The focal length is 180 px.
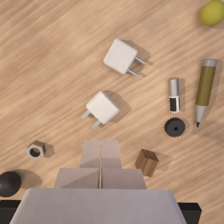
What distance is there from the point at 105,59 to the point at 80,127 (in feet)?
0.372

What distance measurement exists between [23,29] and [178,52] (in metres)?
0.215

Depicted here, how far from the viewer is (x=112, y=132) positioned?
0.297 m

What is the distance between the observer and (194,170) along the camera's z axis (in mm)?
331

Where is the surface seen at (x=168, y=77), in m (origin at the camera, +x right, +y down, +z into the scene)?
(0.083, -0.051, 0.275)

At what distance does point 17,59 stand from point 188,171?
1.087ft

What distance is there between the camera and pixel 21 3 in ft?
0.759

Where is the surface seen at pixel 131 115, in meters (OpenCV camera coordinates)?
(0.031, 0.005, 0.290)

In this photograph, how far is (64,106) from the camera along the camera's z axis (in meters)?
0.278

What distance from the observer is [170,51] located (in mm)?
263

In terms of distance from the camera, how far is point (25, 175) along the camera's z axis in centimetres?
31.3

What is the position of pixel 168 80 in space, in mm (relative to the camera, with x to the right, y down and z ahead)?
(81, -46, 271)

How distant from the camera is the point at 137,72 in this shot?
0.883ft

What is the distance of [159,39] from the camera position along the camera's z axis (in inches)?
10.10

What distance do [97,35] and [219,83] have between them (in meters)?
0.194

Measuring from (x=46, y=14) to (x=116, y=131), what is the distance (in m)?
0.192

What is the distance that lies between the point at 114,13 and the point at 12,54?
5.89 inches

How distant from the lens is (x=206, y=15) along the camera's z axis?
23.0cm
